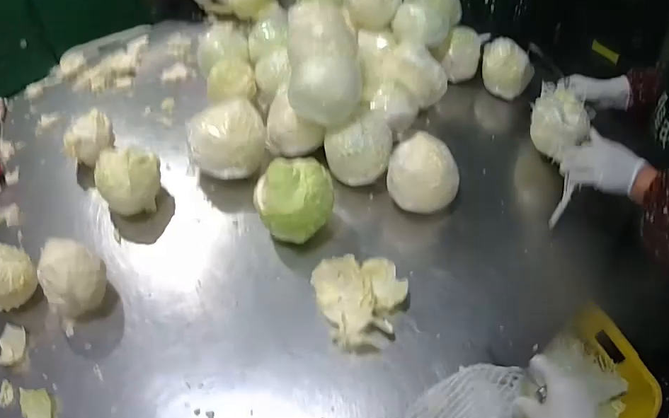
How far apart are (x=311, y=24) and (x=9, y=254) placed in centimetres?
70.7

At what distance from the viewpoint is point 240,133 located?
0.714 m

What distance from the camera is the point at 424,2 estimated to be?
0.897 m

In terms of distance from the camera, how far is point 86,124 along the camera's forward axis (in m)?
0.766

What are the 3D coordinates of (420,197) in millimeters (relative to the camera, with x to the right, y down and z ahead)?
(141, -16, 708)

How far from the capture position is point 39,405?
536 millimetres

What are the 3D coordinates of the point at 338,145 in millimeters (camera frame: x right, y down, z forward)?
(7, -106, 731)

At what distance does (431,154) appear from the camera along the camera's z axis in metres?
0.694

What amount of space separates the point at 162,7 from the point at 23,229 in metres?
0.918

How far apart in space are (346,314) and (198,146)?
0.380m

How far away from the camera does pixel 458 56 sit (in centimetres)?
95.6

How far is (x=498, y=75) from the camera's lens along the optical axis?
0.946 m

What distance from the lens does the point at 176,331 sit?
626 mm

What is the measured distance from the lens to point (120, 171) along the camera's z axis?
2.228 ft

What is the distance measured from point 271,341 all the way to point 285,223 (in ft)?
0.591

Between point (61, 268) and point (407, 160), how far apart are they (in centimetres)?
56.4

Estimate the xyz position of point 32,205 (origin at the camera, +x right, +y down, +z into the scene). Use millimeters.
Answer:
(-637, 10, 771)
